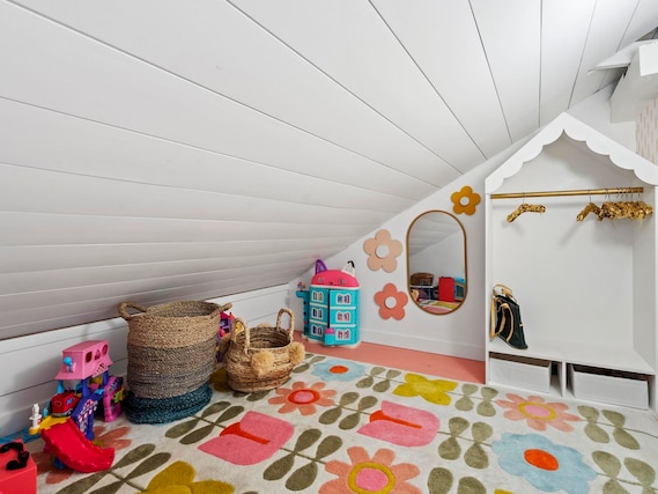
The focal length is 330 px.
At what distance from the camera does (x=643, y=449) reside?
1.40m

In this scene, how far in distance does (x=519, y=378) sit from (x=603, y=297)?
0.78 m

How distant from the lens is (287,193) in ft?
5.31

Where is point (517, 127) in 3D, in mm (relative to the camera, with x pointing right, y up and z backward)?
(1226, 772, -2099)

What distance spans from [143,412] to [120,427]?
0.12 m

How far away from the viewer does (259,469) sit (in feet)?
4.54

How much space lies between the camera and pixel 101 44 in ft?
2.13

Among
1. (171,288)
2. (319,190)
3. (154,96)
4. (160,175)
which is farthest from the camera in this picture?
(171,288)

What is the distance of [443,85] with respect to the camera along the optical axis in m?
1.31

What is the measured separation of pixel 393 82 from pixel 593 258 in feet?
6.22

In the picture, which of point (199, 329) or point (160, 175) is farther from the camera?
point (199, 329)

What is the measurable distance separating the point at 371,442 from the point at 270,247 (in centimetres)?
128

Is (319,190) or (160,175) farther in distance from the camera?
(319,190)

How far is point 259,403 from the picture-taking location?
1.92m

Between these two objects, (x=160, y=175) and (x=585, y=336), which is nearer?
(x=160, y=175)

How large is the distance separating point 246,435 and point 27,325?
1.18m

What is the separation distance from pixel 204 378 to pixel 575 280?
2.43 m

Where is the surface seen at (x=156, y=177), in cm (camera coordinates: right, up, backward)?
(-54, 22, -108)

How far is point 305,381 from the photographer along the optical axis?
7.21 ft

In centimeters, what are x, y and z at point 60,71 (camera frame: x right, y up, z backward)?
(-51, 34, -66)

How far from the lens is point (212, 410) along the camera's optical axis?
1.88 metres

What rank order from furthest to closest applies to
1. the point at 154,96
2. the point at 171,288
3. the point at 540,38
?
the point at 171,288
the point at 540,38
the point at 154,96

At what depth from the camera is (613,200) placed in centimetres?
202
